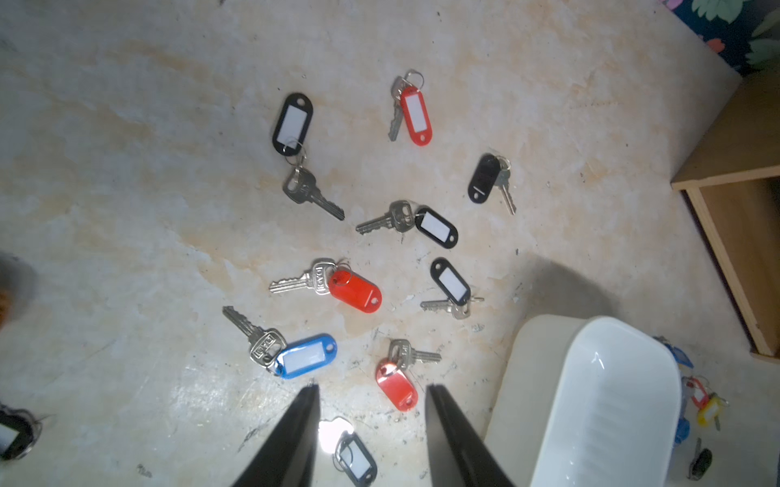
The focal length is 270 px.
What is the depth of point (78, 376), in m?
0.171
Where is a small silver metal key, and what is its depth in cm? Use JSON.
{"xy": [304, 191], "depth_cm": 21.5}
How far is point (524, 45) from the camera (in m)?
0.288
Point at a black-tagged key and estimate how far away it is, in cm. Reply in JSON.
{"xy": [445, 274], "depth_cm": 25.1}
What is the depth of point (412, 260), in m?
0.243
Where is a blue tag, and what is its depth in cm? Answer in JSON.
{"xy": [310, 354], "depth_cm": 21.3}
